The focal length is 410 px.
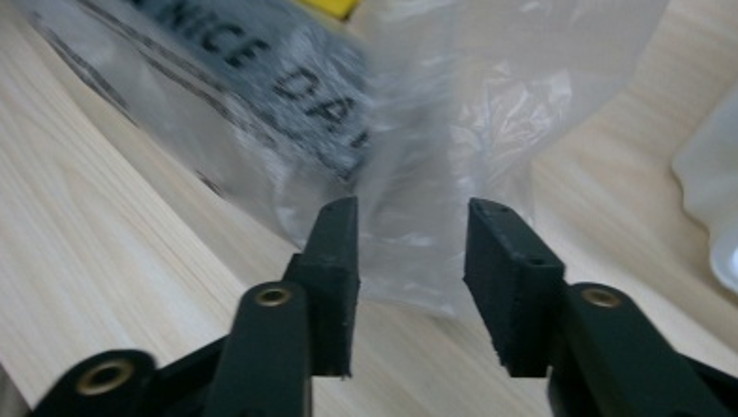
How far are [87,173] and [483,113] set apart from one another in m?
0.200

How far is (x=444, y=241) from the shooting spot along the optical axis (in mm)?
184

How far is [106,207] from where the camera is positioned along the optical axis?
7.80 inches

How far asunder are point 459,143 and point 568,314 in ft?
0.455

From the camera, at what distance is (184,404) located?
0.064m

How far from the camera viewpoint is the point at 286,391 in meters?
0.051

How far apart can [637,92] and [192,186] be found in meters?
0.231

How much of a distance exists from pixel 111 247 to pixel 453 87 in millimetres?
182

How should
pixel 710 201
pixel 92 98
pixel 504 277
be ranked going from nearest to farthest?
pixel 504 277
pixel 710 201
pixel 92 98

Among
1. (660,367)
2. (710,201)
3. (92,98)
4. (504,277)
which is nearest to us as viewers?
(660,367)

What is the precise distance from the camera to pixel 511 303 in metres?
0.075

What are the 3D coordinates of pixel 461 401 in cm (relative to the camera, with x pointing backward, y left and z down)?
(-16.0, -3.6, 7.6)

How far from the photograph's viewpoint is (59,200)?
0.660 ft

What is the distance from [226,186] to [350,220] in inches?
4.65

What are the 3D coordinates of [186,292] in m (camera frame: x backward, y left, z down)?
(-0.181, 0.080, 0.037)

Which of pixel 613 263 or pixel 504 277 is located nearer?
pixel 504 277

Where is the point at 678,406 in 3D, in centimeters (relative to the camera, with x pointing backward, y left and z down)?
(-4.7, -3.7, 2.3)

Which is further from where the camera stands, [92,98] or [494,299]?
[92,98]

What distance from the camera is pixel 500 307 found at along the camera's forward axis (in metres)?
0.080

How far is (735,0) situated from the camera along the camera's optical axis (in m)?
0.226

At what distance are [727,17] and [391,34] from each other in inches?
7.44

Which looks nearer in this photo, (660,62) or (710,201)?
(710,201)

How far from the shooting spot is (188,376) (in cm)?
6.5
